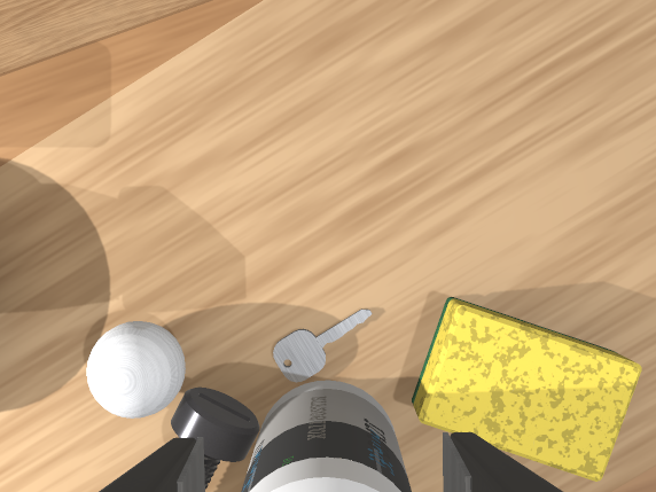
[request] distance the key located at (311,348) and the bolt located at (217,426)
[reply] 5.8cm
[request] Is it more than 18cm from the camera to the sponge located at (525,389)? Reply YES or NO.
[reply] YES
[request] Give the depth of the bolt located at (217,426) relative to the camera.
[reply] 28.3cm
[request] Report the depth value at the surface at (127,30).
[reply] 31.0cm
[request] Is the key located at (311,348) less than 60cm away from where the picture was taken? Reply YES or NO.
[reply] YES
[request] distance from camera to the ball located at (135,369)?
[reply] 27.8cm
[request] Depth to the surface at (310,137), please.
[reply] 31.2cm
